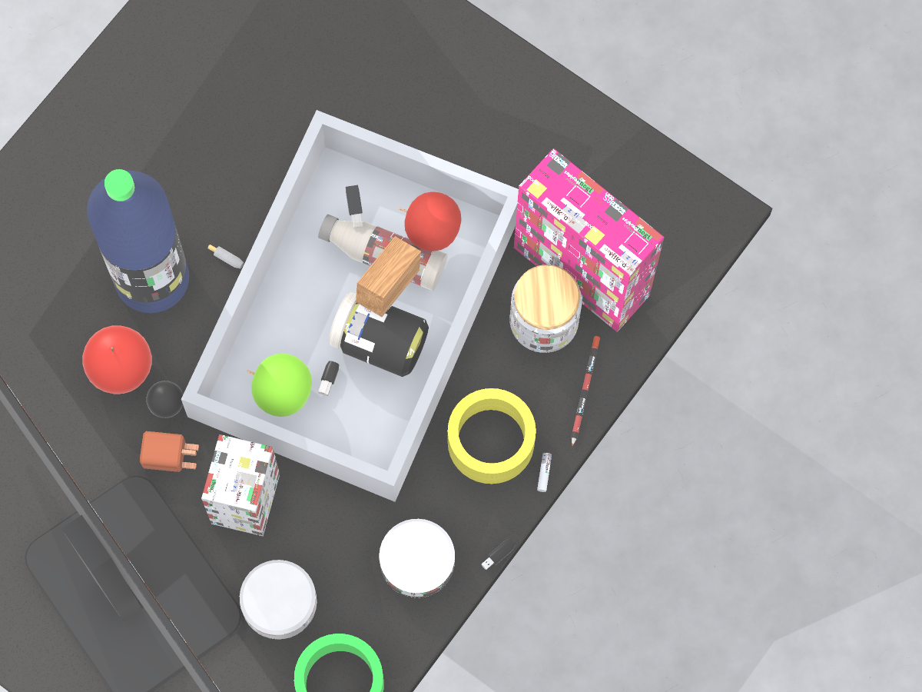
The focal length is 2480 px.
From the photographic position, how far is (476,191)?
9.489ft

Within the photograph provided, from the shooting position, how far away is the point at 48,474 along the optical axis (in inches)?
111.90

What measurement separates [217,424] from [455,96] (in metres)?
0.497

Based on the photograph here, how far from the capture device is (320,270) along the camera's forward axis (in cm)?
291.4

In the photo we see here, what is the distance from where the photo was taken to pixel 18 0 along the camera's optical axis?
12.093 ft

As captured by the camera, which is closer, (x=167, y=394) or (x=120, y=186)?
(x=120, y=186)

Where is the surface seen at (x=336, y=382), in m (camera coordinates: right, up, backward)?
(-0.144, -0.042, -2.874)

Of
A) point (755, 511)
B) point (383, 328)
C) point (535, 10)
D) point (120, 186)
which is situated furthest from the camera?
point (535, 10)

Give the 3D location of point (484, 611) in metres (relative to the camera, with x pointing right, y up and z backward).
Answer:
(0.032, -0.366, -3.420)

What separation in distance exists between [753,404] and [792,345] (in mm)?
106

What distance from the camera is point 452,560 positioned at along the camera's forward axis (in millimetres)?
2782

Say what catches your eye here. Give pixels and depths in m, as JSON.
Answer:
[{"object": "can", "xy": [416, 558], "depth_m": 2.780}]

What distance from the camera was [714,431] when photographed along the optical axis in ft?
11.475

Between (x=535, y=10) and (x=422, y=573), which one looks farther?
(x=535, y=10)

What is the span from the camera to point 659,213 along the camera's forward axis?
294.1 centimetres

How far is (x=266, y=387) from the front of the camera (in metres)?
2.802

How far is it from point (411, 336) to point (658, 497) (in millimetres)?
765

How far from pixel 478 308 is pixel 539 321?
0.387 ft
